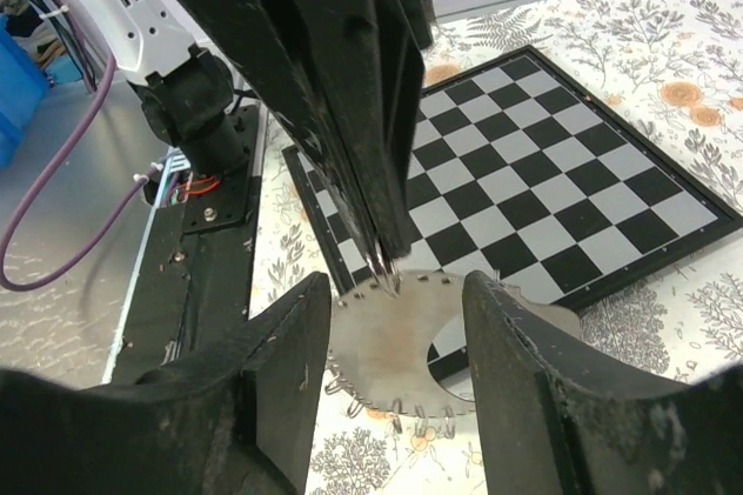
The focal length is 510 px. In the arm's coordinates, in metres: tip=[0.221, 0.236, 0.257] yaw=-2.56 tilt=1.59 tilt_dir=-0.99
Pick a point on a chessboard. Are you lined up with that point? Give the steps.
Chessboard: pixel (554, 203)
Spot straight below the gripper: (471, 489)
Gap right in the image: about 0.094 m
Gap up in the image: about 0.218 m
Image right, in the arm's axes = (cos(yaw), sin(yaw)) = (cos(-2.56), sin(-2.56)) = (-0.836, -0.549)
Image up, in the arm's axes = (-sin(yaw), cos(yaw)) = (0.549, -0.836)
Move = gap right * image right + gap up * image up = 0.094 * (-0.836, -0.549) + 0.218 * (0.549, -0.836) = (0.041, -0.234) m
Goal = tip + move = (0.221, 0.236) + (0.041, -0.234) = (0.262, 0.002) m
Length of the move = sqrt(0.041^2 + (-0.234)^2) = 0.238 m
Lined up (within 0.02 m)? 0.238 >= 0.02, so no
